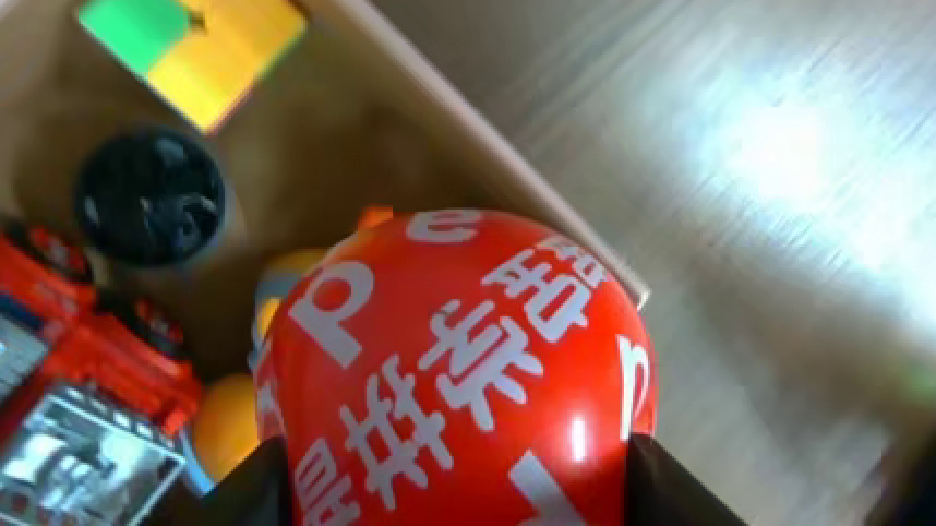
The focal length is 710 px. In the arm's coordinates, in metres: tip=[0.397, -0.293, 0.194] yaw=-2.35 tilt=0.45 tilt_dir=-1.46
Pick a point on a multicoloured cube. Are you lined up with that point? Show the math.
Multicoloured cube: at (188, 14)
Where the gripper would land: (458, 473)
Gap right in the picture ~ -0.043 m
Gap up in the picture ~ 0.084 m
Picture right, in the arm's axes = (cos(yaw), sin(yaw)) = (cos(-2.35), sin(-2.35)) = (-0.703, -0.711)
Picture up, in the arm's axes = (-sin(yaw), cos(yaw)) = (0.711, -0.703)
Move = gap right * picture right + gap up * picture up = -0.043 * (-0.703, -0.711) + 0.084 * (0.711, -0.703) = (0.090, -0.028) m
Target = tip + move = (0.397, -0.293) + (0.090, -0.028) = (0.487, -0.321) m
Length of the move = sqrt(0.090**2 + (-0.028)**2) = 0.094 m
Lined up (within 0.02 m)? 0.094 >= 0.02, so no
